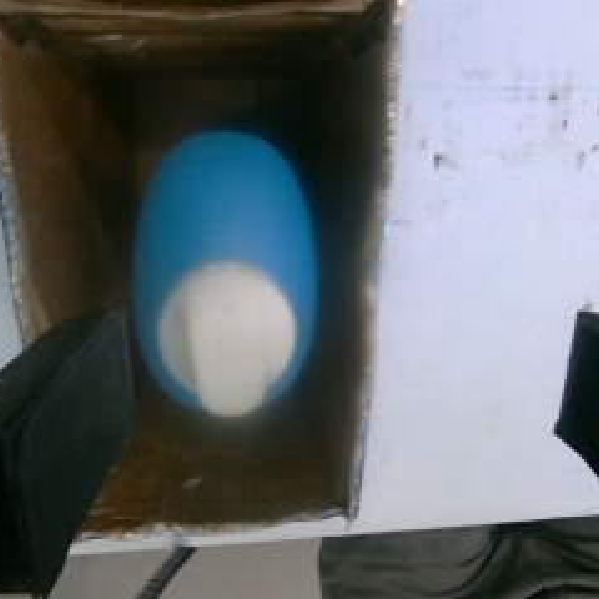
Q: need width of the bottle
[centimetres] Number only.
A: 5.2
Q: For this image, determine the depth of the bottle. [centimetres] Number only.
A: 13.9
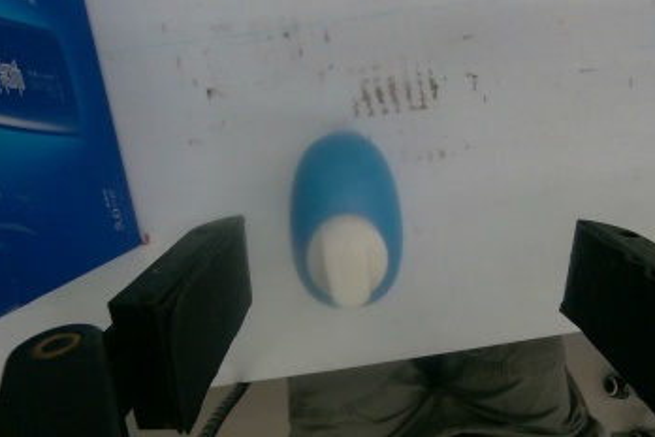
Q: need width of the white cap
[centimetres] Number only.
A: 3.3
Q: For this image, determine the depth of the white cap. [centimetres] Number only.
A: 15.6
